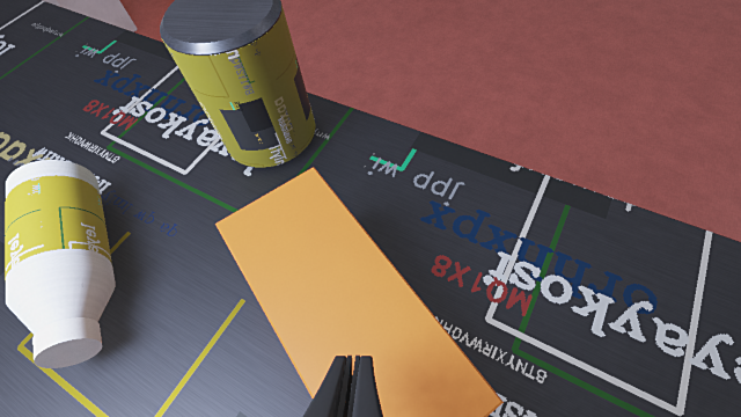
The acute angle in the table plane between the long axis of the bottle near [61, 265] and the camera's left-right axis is 62 deg.
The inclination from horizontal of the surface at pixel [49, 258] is 21 deg.
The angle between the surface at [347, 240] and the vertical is 90 deg.
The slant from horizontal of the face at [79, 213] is 58 deg.
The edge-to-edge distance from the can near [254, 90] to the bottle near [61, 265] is 9 centimetres.
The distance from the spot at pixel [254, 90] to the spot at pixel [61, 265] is 15 centimetres.
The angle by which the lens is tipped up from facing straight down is 33 deg.
